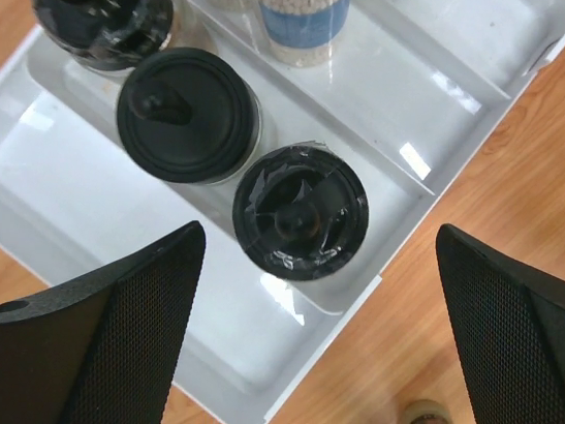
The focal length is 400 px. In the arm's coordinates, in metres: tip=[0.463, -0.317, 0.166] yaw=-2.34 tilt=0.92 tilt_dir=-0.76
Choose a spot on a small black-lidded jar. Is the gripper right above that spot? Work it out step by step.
Small black-lidded jar: pixel (188, 114)
Spot straight below the gripper: (321, 232)
Gap right in the picture ~ -0.056 m
Gap up in the picture ~ 0.051 m
Picture right, in the arm's axes = (cos(yaw), sin(yaw)) = (cos(-2.34), sin(-2.34)) = (-0.696, -0.718)
Picture up, in the arm's axes = (-sin(yaw), cos(yaw)) = (0.718, -0.696)
Move = gap right * picture right + gap up * picture up = -0.056 * (-0.696, -0.718) + 0.051 * (0.718, -0.696) = (0.076, 0.005) m
Goal = tip + move = (0.463, -0.317) + (0.076, 0.005) = (0.539, -0.312) m
Length of the move = sqrt(0.076**2 + 0.005**2) = 0.076 m
Lined up (within 0.02 m)? 0.076 >= 0.02, so no
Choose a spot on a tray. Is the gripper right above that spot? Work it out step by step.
Tray: pixel (425, 74)
Spot straight below the gripper: (321, 232)
Gap right in the picture ~ 0.073 m
Gap up in the picture ~ 0.106 m
Picture right, in the arm's axes = (cos(yaw), sin(yaw)) = (cos(-2.34), sin(-2.34)) = (-0.696, -0.718)
Picture up, in the arm's axes = (-sin(yaw), cos(yaw)) = (0.718, -0.696)
Move = gap right * picture right + gap up * picture up = 0.073 * (-0.696, -0.718) + 0.106 * (0.718, -0.696) = (0.025, -0.126) m
Goal = tip + move = (0.463, -0.317) + (0.025, -0.126) = (0.488, -0.443) m
Length of the move = sqrt(0.025**2 + (-0.126)**2) = 0.128 m
Lined up (within 0.02 m)? 0.128 >= 0.02, so no
